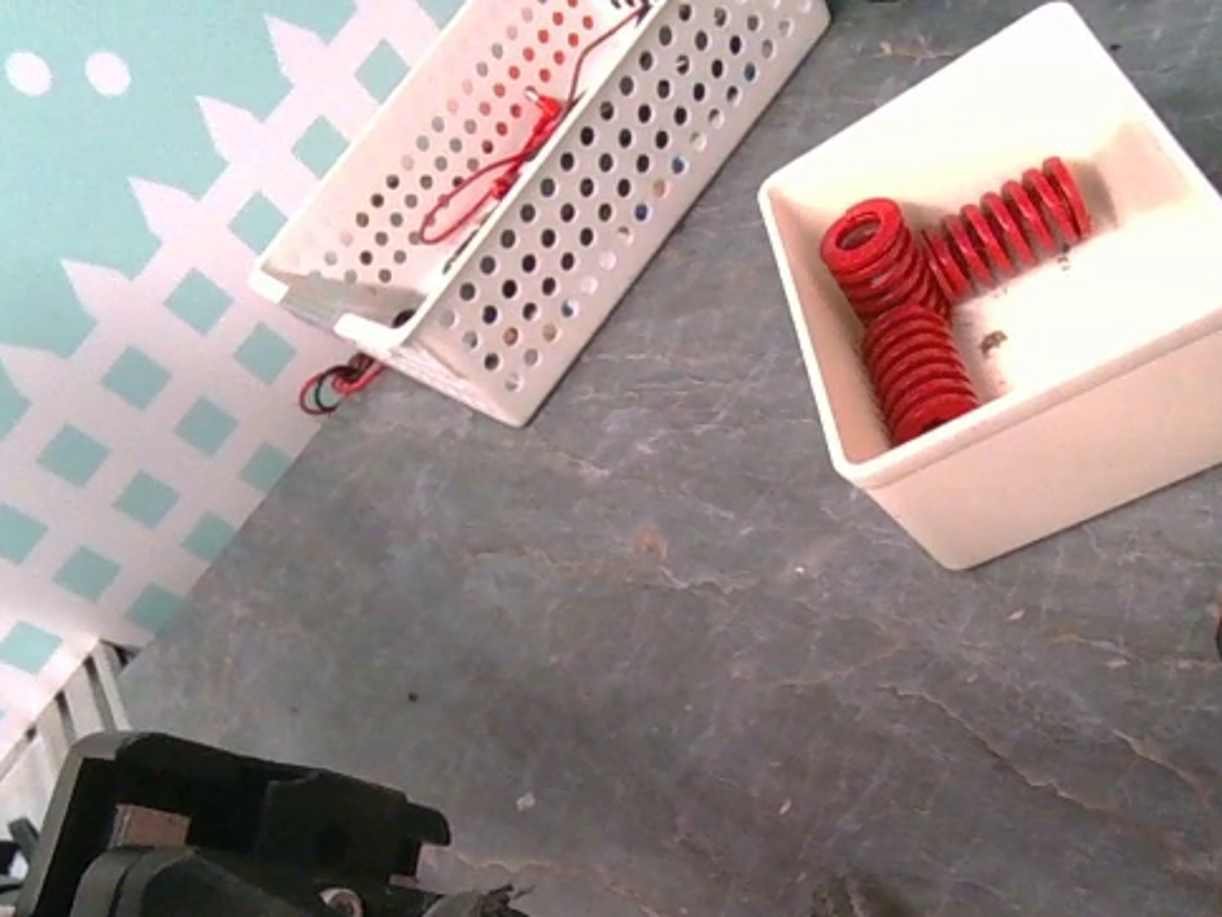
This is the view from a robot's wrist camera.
grip width for the spring at (996, 236) (centimeters): 2.8
